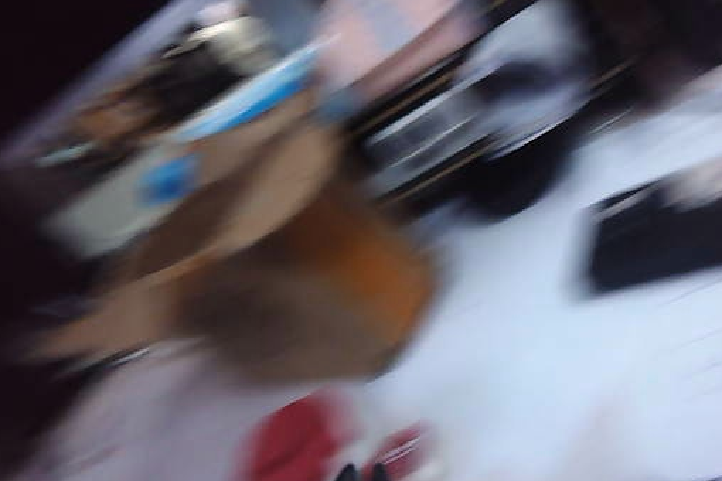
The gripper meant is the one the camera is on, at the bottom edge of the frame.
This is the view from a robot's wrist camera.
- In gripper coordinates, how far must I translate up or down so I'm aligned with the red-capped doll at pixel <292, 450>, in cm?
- down: 15.8 centimeters
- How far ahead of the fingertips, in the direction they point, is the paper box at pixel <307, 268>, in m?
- 0.249 meters
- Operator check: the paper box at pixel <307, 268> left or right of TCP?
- left
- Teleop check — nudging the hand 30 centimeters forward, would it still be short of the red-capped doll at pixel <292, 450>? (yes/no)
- no
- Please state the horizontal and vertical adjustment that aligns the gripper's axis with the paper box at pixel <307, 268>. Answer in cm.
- left: 6.8 centimeters, down: 14.2 centimeters
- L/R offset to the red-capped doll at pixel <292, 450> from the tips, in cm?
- left: 5.5 centimeters
